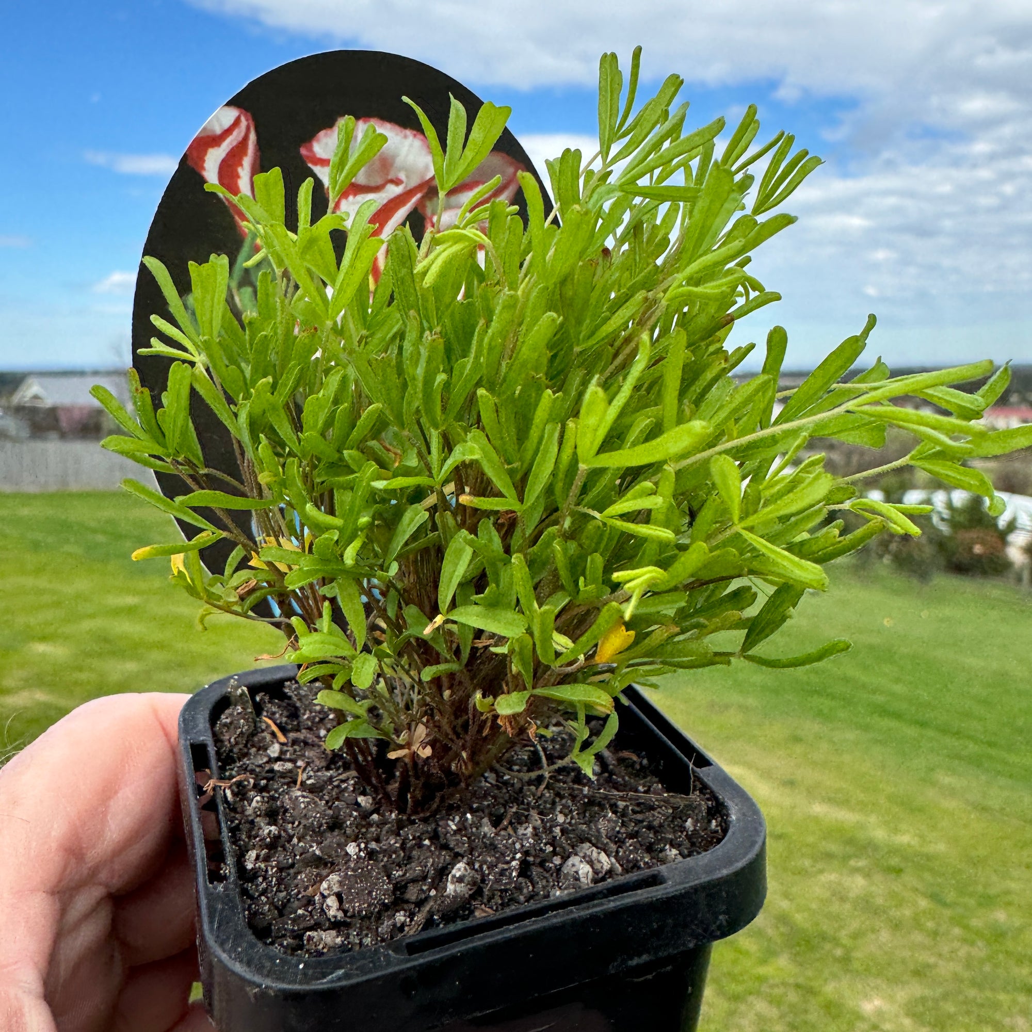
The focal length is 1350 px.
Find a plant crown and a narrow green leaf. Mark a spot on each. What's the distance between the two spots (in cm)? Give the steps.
Plant crown: pixel (521, 441), depth ≈ 20.9 cm
Narrow green leaf: pixel (656, 447), depth ≈ 18.4 cm
Gap across the image ≈ 1.8 cm
Depth gap = 20.9 − 18.4 = 2.5 cm
Total distance = √(gap across the image² + depth gap²) = √(1.8² + 2.5²) = 3.1 cm
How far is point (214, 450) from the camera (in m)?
0.298
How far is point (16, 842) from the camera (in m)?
0.265
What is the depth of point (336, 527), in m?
0.209
